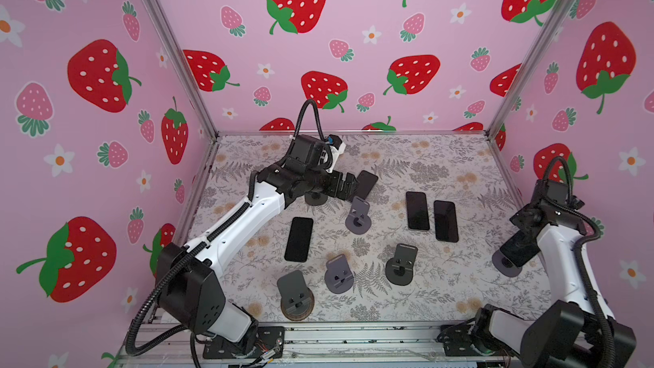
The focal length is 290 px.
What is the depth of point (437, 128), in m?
1.274
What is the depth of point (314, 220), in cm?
97.7
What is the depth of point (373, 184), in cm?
106.1
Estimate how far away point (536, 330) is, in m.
0.446
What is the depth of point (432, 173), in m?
1.106
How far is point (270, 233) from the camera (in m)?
0.949
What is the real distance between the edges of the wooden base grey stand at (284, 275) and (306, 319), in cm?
15.9
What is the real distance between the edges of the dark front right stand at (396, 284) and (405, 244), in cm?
14.0
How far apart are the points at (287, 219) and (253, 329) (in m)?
0.368
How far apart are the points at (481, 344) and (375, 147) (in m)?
0.725
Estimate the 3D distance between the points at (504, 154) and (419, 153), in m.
0.368
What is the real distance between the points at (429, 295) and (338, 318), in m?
0.265
